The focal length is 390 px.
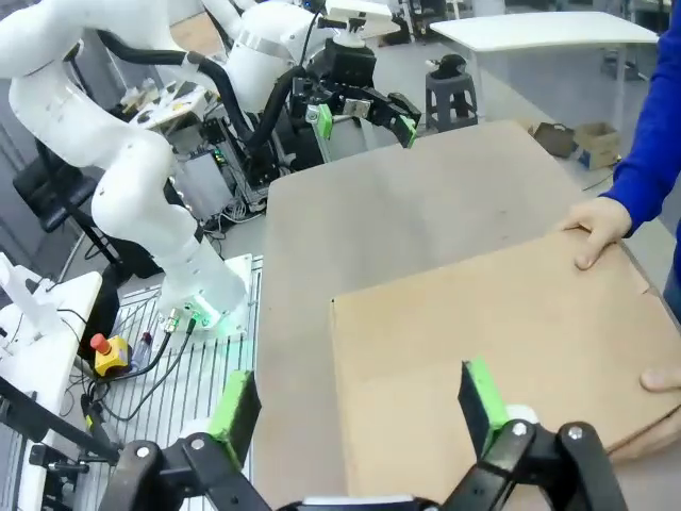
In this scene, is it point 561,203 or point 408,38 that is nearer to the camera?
point 561,203

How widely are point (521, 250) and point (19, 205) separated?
369.3 centimetres

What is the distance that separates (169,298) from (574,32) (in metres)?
1.787

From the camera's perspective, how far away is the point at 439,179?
699mm

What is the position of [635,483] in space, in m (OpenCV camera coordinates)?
(0.309, 0.228, 0.268)

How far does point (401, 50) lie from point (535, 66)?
1484 millimetres

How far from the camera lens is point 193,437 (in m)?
0.100

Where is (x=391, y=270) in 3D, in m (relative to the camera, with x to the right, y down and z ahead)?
(0.075, 0.007, 0.575)

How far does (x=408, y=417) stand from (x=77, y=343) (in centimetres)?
76.9

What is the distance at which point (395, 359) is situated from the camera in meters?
0.356

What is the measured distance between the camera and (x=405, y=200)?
2.225ft

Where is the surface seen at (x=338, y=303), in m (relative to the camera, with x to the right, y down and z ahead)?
(-0.002, 0.041, 0.418)

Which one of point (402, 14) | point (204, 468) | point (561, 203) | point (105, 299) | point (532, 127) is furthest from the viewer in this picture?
point (402, 14)

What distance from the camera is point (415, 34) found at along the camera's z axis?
3644mm

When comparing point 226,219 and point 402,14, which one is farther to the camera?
point 402,14

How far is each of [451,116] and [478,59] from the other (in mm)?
900

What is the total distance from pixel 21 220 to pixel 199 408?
10.471 feet

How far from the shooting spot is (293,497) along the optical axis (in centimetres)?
37.8

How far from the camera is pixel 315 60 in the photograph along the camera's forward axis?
431mm

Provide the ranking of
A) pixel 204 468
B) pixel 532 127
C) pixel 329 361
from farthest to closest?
pixel 532 127
pixel 329 361
pixel 204 468

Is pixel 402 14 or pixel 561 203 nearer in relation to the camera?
pixel 561 203

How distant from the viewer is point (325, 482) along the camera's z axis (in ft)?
1.255

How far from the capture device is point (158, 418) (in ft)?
2.142
